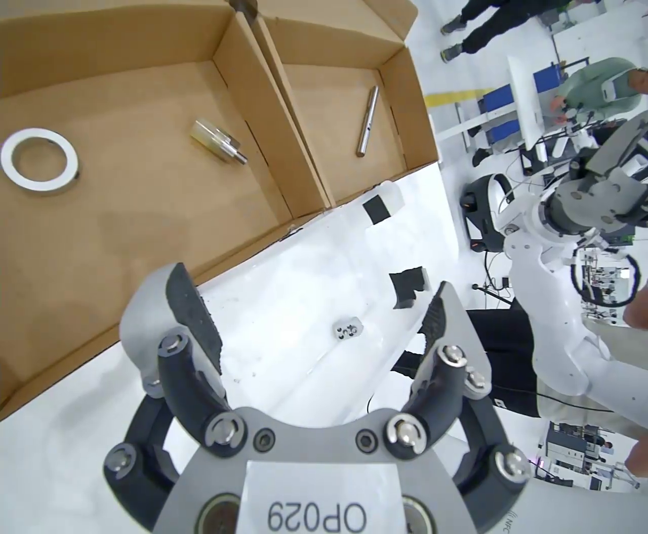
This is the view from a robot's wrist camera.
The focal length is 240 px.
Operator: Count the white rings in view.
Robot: One
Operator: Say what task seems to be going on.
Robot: Sorting small parts into boxes
Operator: Report the depth value at point (157,425).
Robot: Its depth is about 3.0 inches.
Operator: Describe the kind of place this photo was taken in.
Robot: A robotics lab or workshop
